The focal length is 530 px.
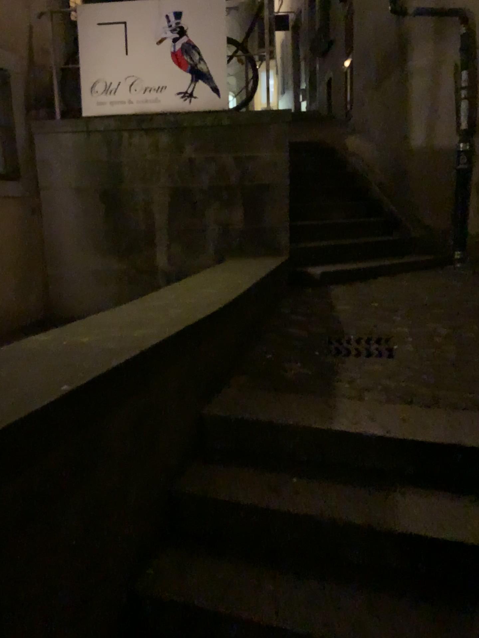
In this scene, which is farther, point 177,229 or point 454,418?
point 177,229

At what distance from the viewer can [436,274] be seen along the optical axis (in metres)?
4.75

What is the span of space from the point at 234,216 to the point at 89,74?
5.60 feet

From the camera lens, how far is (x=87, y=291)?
4797mm

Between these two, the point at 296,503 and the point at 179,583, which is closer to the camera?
the point at 179,583

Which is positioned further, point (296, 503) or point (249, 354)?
point (249, 354)

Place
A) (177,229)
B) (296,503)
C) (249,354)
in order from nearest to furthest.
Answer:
(296,503) < (249,354) < (177,229)

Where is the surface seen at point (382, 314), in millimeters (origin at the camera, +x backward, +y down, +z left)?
(-3592, 14, -969)

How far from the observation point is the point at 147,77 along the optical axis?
4461 mm

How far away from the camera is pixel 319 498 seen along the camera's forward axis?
5.75 ft

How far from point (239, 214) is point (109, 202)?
44.9 inches

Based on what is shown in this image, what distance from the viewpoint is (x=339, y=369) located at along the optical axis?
2551mm

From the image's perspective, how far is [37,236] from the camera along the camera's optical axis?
4605 millimetres

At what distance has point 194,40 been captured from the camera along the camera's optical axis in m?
4.41

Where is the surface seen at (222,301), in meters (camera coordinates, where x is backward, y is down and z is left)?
(-2.46, -0.05, 0.08)

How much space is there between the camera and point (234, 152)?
447 centimetres

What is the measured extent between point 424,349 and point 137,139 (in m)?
3.00

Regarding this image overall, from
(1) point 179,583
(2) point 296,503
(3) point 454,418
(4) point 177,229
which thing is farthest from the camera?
(4) point 177,229

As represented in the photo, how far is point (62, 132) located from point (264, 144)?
173cm

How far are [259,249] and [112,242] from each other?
1.30 meters

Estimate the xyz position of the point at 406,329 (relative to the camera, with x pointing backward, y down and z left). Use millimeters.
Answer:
(-3215, 103, -1018)

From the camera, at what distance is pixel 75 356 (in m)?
1.57

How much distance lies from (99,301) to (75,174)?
113 centimetres
